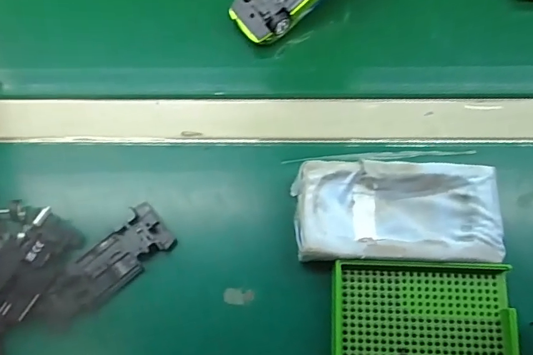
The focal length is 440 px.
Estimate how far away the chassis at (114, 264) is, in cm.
37.4
